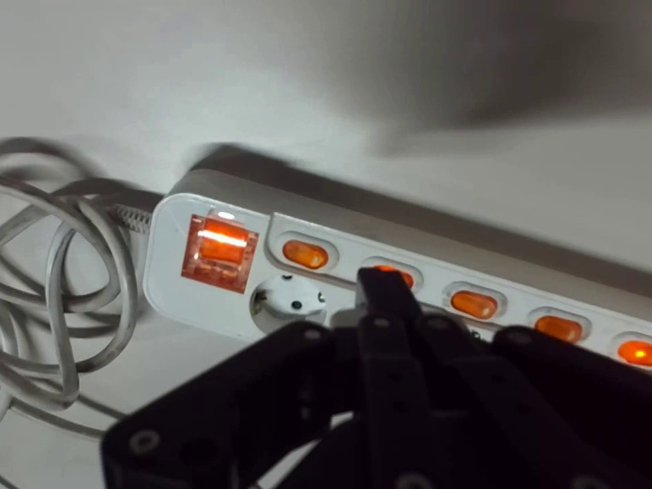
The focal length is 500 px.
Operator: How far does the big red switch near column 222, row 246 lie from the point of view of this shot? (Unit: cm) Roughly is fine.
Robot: 24 cm
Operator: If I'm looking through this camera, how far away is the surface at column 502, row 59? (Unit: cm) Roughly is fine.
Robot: 23 cm
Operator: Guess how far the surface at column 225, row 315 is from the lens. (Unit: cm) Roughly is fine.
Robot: 25 cm
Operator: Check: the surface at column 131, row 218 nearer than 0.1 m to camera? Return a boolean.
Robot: false
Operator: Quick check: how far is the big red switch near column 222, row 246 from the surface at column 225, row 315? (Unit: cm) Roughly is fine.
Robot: 4 cm
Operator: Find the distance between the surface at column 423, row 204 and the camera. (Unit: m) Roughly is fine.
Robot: 0.26 m
